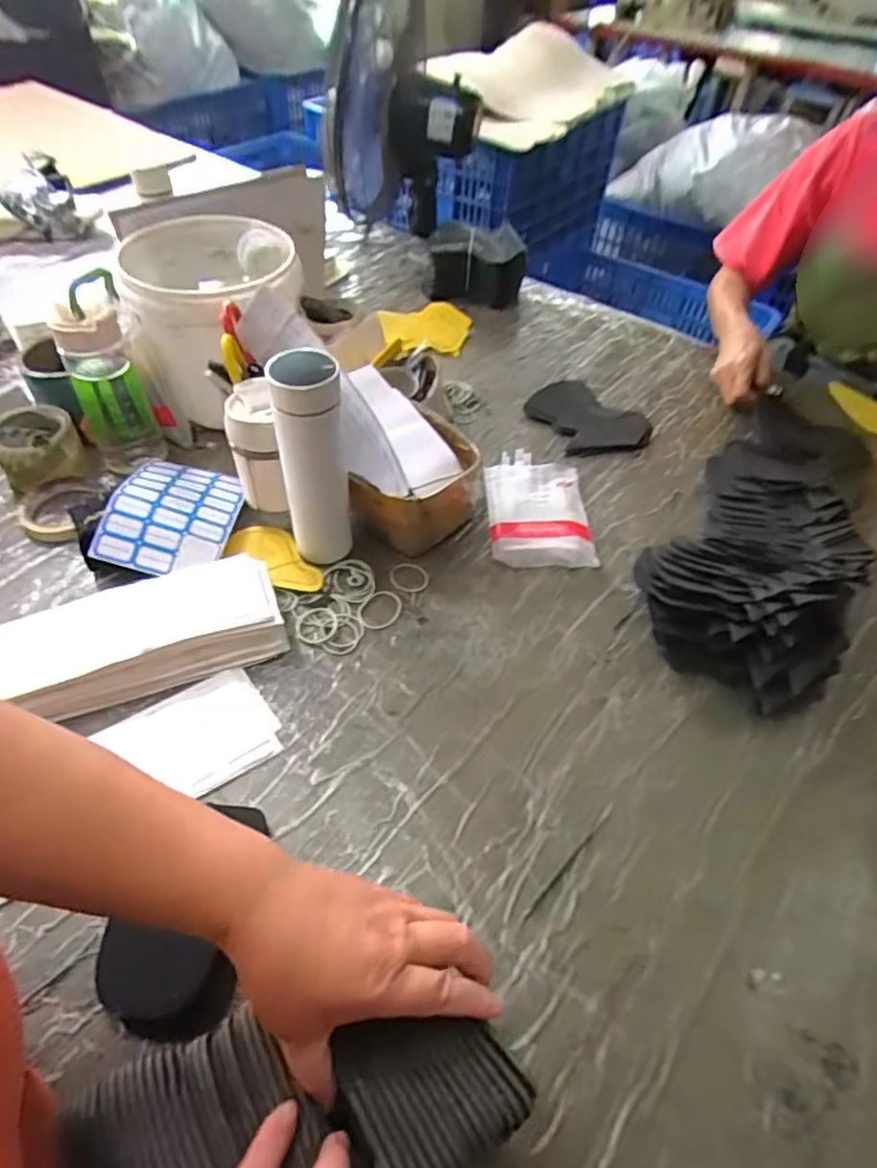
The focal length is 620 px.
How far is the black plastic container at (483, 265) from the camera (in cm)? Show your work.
Edge pixels: (431, 265), (526, 265)
Physical size ≈ 16.6 cm
Apparent size = 526 − 431 = 95 px
Distance from the camera = focal length × physical size / apparent size = 620 × 16.6 / 95 = 108.3 cm
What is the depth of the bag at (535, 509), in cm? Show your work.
Edge pixels: (522, 450), (522, 569)
Physical size ≈ 14.7 cm
Apparent size = 569 − 450 = 119 px
Distance from the camera = focal length × physical size / apparent size = 620 × 14.7 / 119 = 76.6 cm
